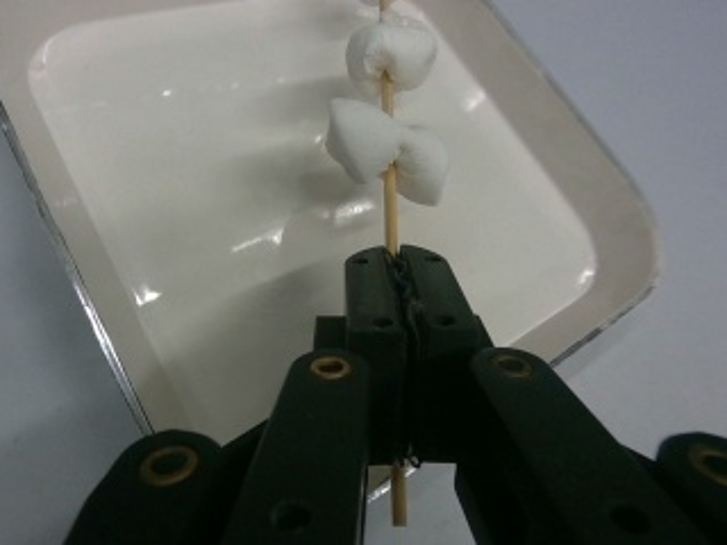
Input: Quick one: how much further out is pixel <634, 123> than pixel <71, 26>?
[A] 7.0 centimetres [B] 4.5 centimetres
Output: [A] 7.0 centimetres
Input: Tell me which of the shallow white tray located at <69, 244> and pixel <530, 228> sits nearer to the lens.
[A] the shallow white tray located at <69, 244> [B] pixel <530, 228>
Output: [A] the shallow white tray located at <69, 244>
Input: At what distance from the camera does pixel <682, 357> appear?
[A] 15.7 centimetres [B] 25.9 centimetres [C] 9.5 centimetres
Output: [A] 15.7 centimetres
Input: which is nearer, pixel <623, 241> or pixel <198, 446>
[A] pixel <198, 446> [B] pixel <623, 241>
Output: [A] pixel <198, 446>
